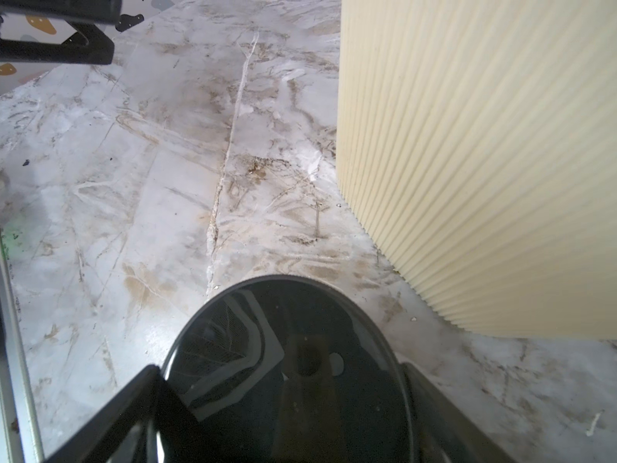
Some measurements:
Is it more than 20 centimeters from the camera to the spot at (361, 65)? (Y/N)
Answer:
N
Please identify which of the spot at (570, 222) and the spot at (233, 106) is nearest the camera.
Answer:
spot at (570, 222)
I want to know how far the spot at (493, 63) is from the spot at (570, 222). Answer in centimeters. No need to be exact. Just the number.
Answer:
5
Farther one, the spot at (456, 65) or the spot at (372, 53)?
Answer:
spot at (372, 53)
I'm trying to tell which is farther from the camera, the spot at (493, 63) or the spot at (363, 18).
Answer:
spot at (363, 18)
